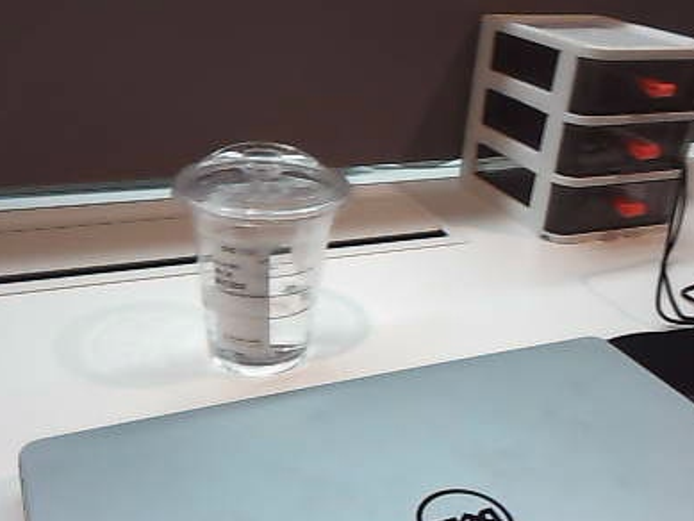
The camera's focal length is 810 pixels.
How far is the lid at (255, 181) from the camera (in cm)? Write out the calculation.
True size ≈ 9.1 cm
Edge pixels: (175, 181), (345, 181)
Size in the image = 345 - 175 = 170 px
Distance from the camera = focal length · true size / size in the image = 810 · 9.1 / 170 = 43.4 cm
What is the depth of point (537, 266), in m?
0.63
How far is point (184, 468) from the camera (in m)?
0.35
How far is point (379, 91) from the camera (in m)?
0.73
